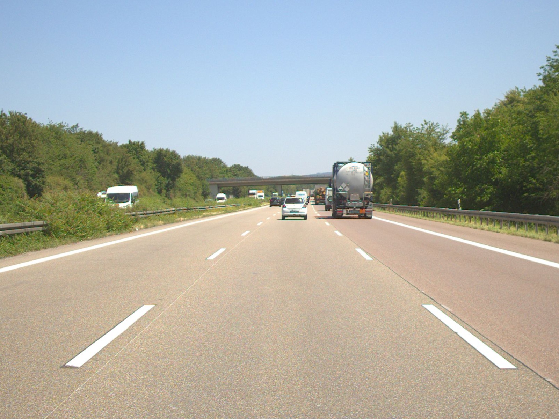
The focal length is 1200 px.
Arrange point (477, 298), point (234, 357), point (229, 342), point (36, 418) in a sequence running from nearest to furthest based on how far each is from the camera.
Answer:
point (36, 418) → point (234, 357) → point (229, 342) → point (477, 298)

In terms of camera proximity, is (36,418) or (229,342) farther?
(229,342)

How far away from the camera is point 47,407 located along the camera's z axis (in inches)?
341

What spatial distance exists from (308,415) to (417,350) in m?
3.60

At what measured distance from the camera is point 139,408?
856cm

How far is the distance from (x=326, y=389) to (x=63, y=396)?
6.75 feet

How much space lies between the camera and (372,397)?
9.08m

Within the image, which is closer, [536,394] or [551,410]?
[551,410]

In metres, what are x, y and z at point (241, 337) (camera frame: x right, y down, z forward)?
(-0.40, 1.36, 12.82)

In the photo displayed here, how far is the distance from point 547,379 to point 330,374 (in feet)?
6.00

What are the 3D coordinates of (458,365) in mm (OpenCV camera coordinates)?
(1608, 1389, 10718)

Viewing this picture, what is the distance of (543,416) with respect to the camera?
8.27 metres

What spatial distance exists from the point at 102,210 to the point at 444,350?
111 ft

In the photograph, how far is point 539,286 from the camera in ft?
65.7

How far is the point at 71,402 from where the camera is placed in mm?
8827

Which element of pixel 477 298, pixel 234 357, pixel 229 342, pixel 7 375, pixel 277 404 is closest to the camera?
pixel 277 404

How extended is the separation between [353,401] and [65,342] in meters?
4.42

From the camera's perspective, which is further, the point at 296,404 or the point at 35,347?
the point at 35,347

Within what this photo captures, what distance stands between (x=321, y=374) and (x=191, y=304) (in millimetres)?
6457

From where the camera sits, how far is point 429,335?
13.0 metres

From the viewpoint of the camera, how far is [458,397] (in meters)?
9.02

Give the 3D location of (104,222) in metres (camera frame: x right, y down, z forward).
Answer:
(-6.50, 0.48, 44.53)

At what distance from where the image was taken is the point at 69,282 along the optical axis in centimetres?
2056
